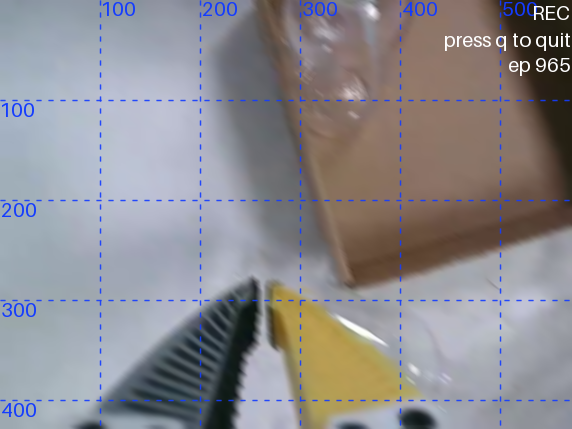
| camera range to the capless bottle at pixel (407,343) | 0.213 m |
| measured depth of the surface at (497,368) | 0.209 m |
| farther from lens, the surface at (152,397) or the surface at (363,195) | the surface at (363,195) |
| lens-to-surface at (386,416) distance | 0.075 m |
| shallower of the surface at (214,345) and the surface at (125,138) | the surface at (214,345) |
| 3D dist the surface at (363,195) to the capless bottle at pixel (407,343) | 0.082 m |
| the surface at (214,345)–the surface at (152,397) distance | 0.020 m |
